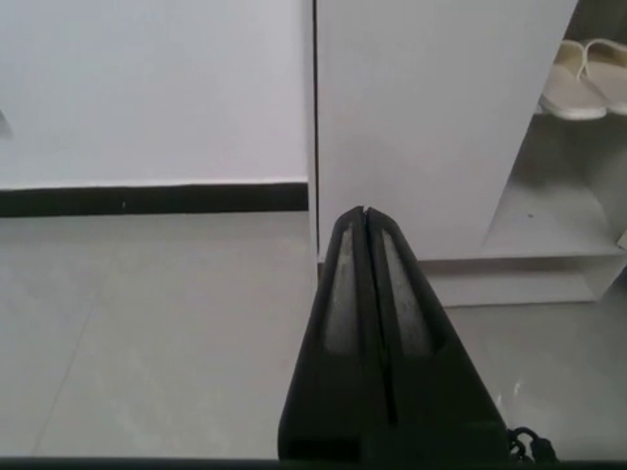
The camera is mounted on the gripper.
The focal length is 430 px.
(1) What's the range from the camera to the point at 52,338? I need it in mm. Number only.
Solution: 756
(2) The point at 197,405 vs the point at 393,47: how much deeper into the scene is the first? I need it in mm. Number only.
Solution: 230
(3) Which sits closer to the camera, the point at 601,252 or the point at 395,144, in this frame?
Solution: point at 395,144
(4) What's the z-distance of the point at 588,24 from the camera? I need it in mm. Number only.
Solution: 690
